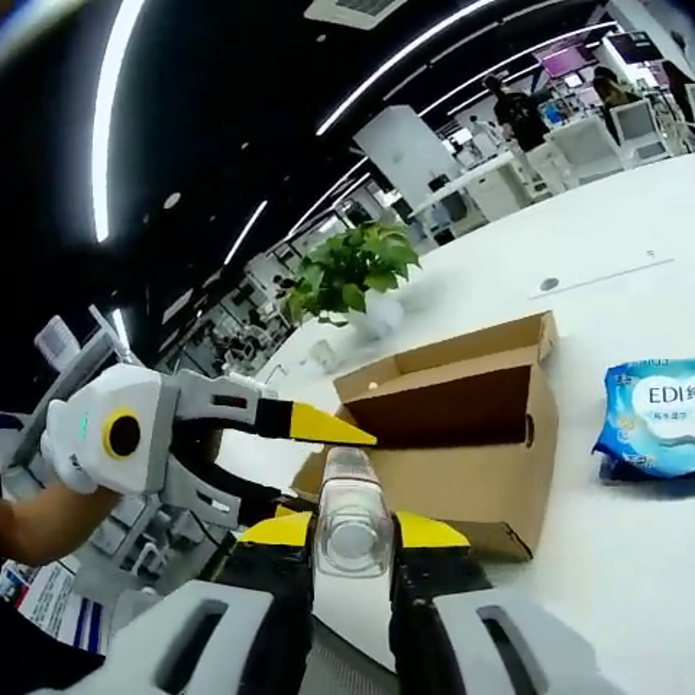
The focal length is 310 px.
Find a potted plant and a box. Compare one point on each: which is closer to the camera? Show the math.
Potted plant: pixel (345, 274), depth ≈ 69.8 cm
Box: pixel (458, 409), depth ≈ 33.5 cm
Compare the depths: 33.5 < 69.8
Closer: box
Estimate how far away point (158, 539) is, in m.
1.688
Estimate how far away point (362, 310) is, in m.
0.670
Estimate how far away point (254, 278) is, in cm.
563.6
